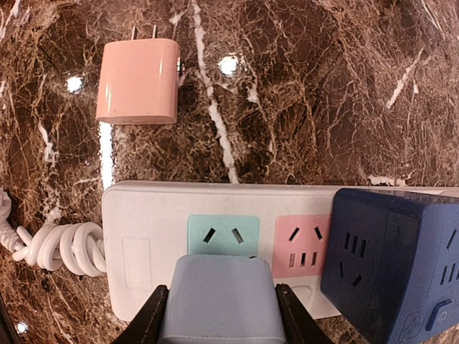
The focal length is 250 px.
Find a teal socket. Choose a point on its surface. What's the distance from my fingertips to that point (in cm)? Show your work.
Where the fingertips would meet: pixel (223, 297), depth: about 9.4 cm
Teal socket: pixel (223, 235), depth: about 11.1 cm
Ahead = object depth - fingertip depth = 11.1 - 9.4 = 1.7 cm
Right of the fingertips: about 0.0 cm
Down from the fingertips: about -2.3 cm
Straight-line distance = sqrt(ahead^2 + right^2 + down^2) = sqrt(1.7^2 + 0.0^2 + (-2.3)^2) = 2.9 cm
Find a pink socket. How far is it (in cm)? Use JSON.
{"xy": [304, 240], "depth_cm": 11.5}
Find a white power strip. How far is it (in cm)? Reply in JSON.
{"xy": [143, 222], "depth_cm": 10.9}
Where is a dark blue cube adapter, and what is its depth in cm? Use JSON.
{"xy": [391, 258], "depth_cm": 6.8}
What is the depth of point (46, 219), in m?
0.136
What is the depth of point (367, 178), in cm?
14.8
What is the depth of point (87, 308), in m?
0.141
